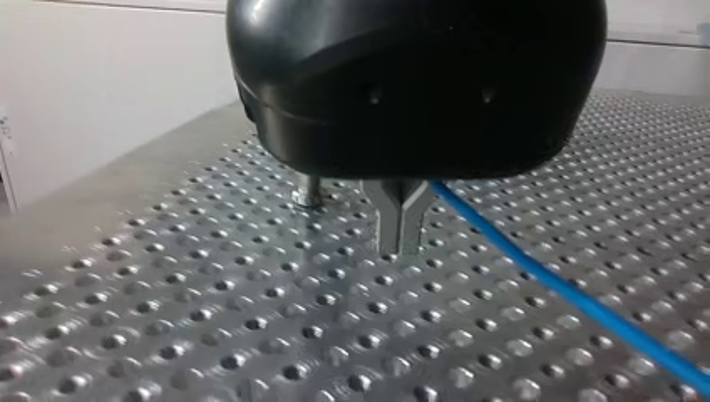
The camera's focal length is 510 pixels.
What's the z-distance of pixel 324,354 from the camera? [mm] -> I'd say 166 millimeters.
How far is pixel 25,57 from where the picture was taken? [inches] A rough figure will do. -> Pixel 25,57 sits about 51 inches away.
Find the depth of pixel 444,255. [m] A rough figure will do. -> 0.23 meters or so.
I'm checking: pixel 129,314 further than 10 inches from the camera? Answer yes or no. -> no
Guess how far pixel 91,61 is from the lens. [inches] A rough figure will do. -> That's 50 inches.
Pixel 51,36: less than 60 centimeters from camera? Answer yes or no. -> no
